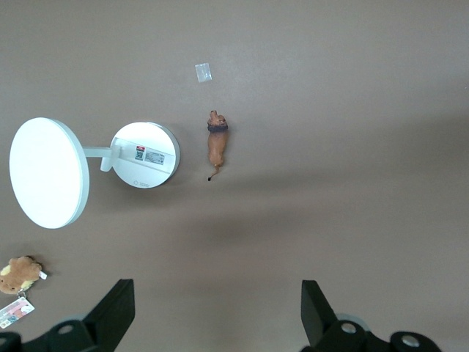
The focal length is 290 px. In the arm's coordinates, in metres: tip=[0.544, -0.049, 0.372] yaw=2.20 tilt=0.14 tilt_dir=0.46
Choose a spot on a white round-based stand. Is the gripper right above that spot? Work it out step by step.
White round-based stand: pixel (49, 174)
Going straight down, the gripper lands at: (235, 167)
Gap right in the image ≈ -0.186 m
Gap up in the image ≈ 0.042 m, after correcting for the viewing angle (in raw pixels, the point is below the landing spot)
Image right, in the arm's axes = (cos(yaw), sin(yaw)) = (cos(2.20), sin(2.20)) = (-0.589, 0.808)
Image up, in the arm's axes = (-sin(yaw), cos(yaw)) = (-0.808, -0.589)
Move = gap right * image right + gap up * image up = -0.186 * (-0.589, 0.808) + 0.042 * (-0.808, -0.589) = (0.076, -0.175) m
Goal = tip + move = (0.544, -0.049) + (0.076, -0.175) = (0.620, -0.224) m
Length of the move = sqrt(0.076^2 + (-0.175)^2) = 0.191 m
Lined up (within 0.02 m)? 0.191 >= 0.02, so no
